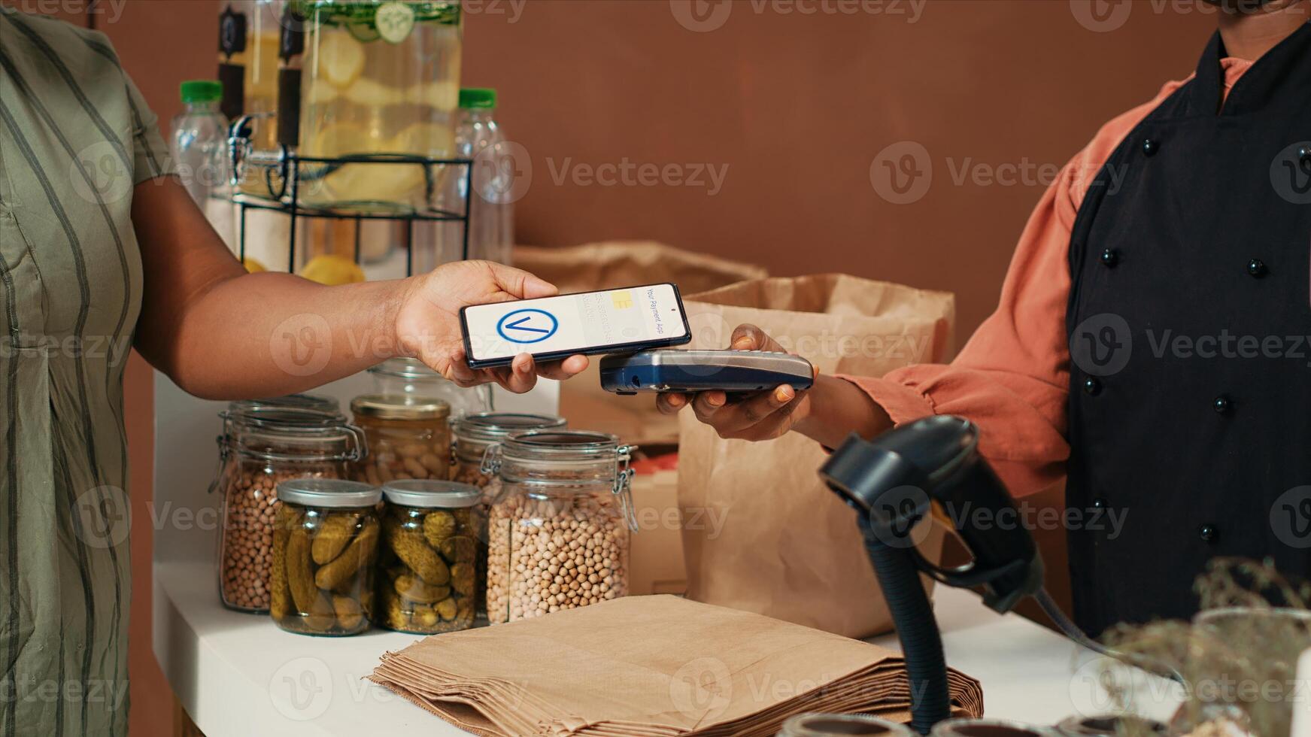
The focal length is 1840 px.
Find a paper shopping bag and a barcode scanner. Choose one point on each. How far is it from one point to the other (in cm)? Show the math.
Paper shopping bag: pixel (780, 475), depth ≈ 149.4 cm
Barcode scanner: pixel (972, 513), depth ≈ 99.7 cm
Difference across the image ≈ 7.0 cm
Depth difference = 149.4 − 99.7 = 49.7 cm
Straight-line distance = √(difference across the image² + depth difference²) = √(7.0² + 49.7²) = 50.2 cm
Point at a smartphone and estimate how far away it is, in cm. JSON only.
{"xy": [573, 326], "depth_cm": 127.4}
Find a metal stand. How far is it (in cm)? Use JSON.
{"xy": [317, 169], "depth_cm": 168.9}
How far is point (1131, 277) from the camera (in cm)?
151.3
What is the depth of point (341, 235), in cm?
199.5
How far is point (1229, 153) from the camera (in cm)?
149.2
